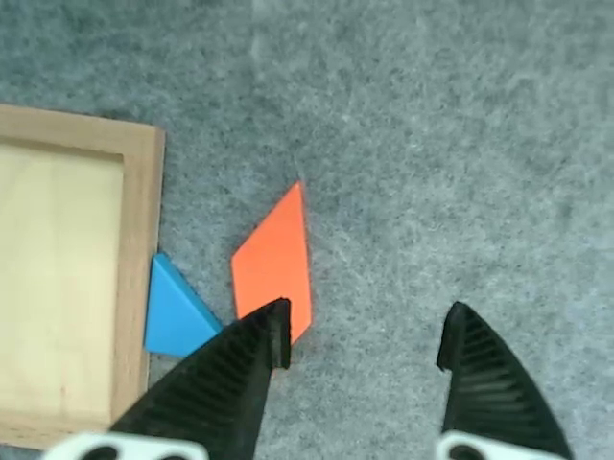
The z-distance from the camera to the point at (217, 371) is 9 cm.
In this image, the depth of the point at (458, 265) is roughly 15 cm.
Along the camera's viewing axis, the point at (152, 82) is 14 cm out.
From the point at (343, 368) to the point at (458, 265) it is 6 cm.
